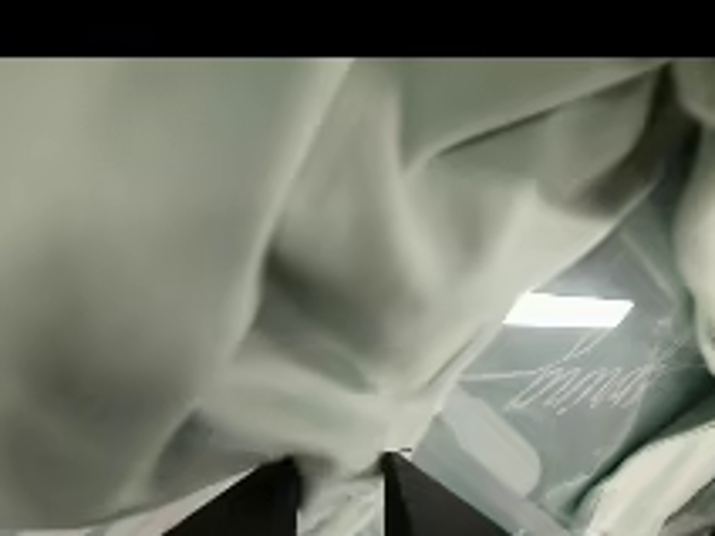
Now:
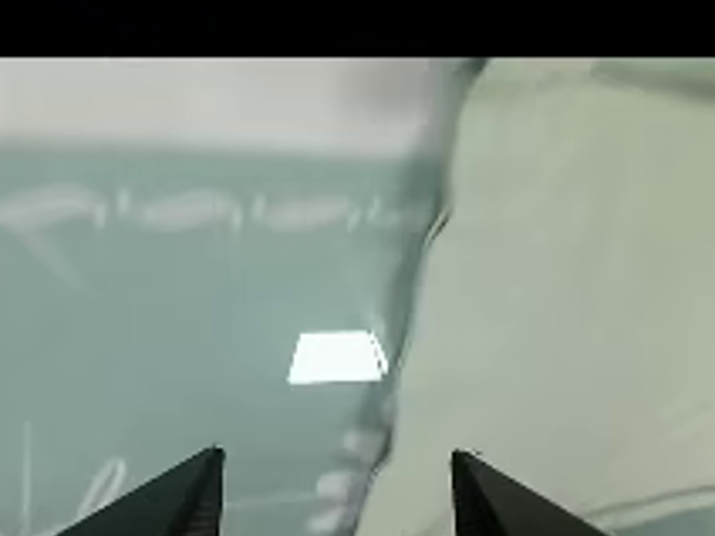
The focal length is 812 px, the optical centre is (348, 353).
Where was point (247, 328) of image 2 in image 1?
out of view
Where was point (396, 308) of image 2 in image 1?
out of view
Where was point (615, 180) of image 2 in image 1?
out of view
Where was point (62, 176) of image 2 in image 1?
out of view
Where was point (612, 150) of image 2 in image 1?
out of view
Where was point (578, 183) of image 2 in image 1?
out of view
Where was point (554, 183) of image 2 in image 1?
out of view
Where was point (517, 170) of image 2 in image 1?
out of view
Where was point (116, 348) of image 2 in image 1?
out of view
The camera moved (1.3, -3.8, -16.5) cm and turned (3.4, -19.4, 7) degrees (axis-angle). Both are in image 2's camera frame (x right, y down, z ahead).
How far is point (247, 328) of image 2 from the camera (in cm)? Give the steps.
Same point in image 1: out of view, so can't triangulate
Depth by eye ≈ 23.7 cm
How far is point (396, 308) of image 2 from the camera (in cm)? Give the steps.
Same point in image 1: out of view, so can't triangulate
Depth by eye ≈ 25.6 cm
